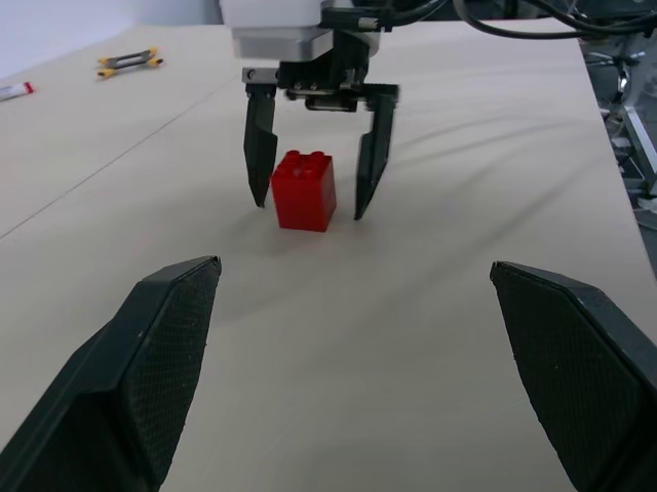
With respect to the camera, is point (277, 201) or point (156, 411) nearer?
point (156, 411)

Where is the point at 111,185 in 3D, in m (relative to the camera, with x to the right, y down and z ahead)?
(-0.196, -0.056, 0.361)

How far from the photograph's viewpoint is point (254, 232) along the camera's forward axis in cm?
27.6

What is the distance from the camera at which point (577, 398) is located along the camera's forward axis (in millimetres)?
68

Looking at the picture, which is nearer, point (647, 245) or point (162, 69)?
point (647, 245)

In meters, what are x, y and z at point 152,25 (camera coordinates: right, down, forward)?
(-0.361, -0.458, 0.818)

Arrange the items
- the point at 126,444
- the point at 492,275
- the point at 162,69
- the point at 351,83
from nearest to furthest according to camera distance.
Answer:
the point at 126,444 < the point at 492,275 < the point at 351,83 < the point at 162,69

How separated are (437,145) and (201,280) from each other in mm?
299

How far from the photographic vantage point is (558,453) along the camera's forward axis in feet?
0.238

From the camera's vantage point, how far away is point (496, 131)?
14.03 inches

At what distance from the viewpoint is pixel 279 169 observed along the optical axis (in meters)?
0.254

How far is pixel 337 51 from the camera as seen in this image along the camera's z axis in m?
0.221

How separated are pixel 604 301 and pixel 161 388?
79mm

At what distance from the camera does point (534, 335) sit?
0.082 meters

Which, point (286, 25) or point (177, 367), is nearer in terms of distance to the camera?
point (177, 367)

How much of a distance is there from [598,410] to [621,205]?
252mm

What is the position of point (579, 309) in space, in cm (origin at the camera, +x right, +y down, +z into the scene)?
(4.4, 1.1, 7.0)

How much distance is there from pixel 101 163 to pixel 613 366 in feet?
1.455

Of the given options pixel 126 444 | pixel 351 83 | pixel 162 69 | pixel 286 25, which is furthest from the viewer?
pixel 162 69

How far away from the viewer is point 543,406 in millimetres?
77

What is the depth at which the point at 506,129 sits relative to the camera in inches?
14.09

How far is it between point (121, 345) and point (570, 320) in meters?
0.075

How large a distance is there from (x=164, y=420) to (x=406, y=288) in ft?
0.550
